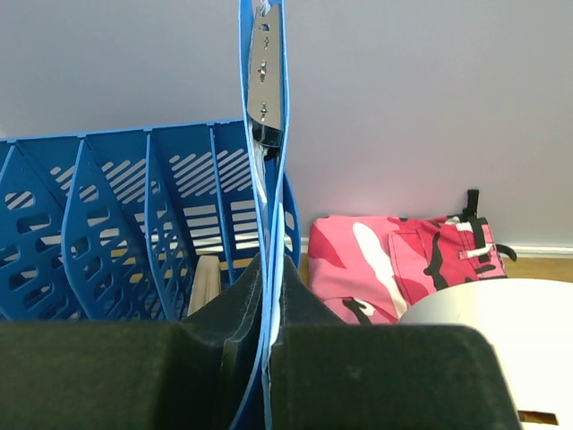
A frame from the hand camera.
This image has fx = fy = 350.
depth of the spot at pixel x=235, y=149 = 32.4 centimetres
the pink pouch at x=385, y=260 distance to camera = 53.4 centimetres
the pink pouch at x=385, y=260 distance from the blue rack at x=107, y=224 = 38.4 centimetres
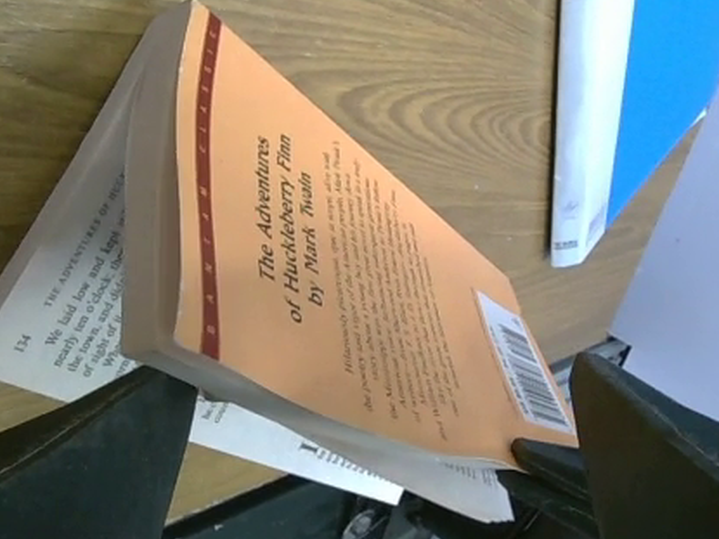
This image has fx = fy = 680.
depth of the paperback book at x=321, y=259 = 17.6 centimetres
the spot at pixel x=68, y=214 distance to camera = 18.6 centimetres
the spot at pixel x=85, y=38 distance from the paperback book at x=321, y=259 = 8.3 centimetres
